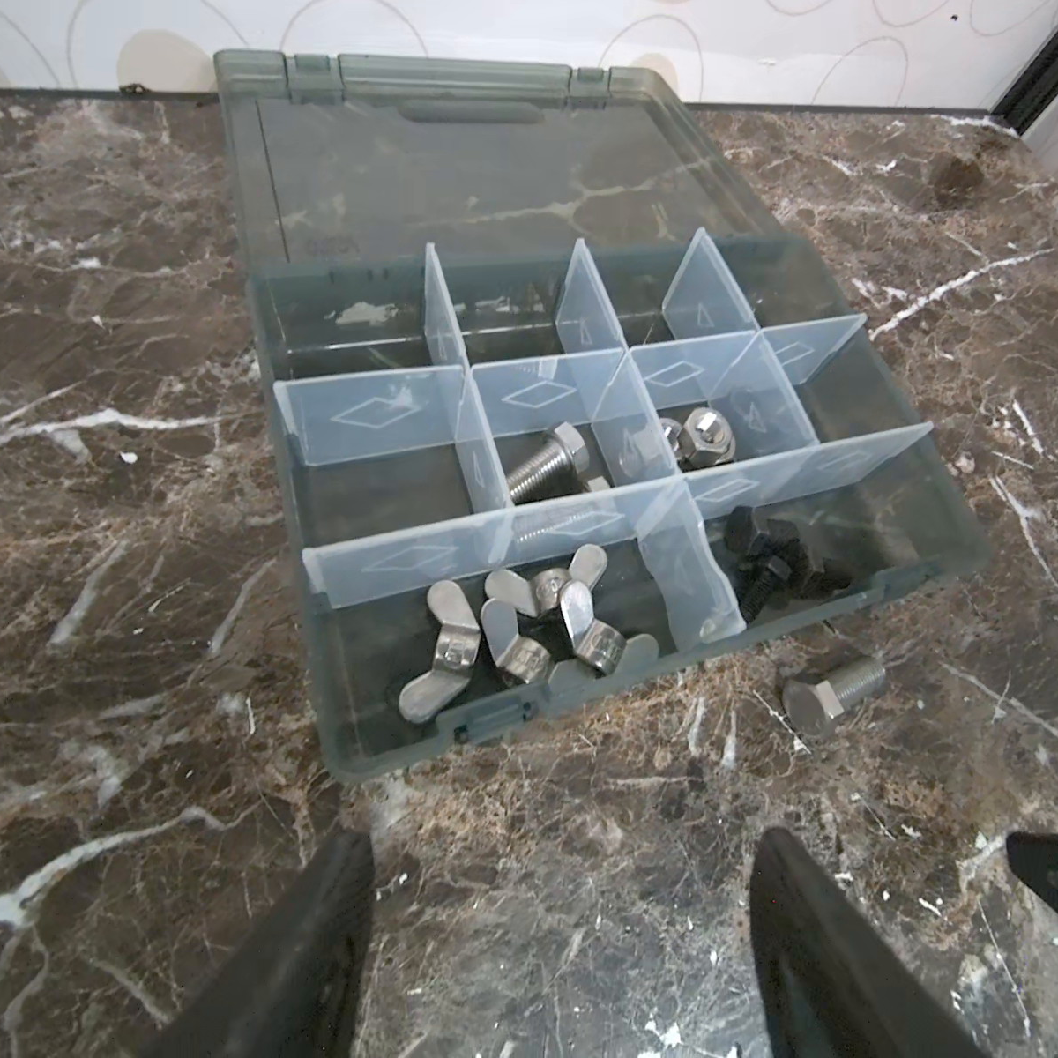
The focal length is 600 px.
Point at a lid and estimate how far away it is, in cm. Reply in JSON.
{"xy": [387, 156], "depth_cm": 36.0}
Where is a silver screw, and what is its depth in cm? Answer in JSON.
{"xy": [563, 453], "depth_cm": 27.7}
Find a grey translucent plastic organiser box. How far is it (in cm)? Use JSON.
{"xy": [581, 358], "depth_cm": 25.7}
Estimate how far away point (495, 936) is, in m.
0.21
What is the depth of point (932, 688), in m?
0.30
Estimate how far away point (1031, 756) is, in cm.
29.4
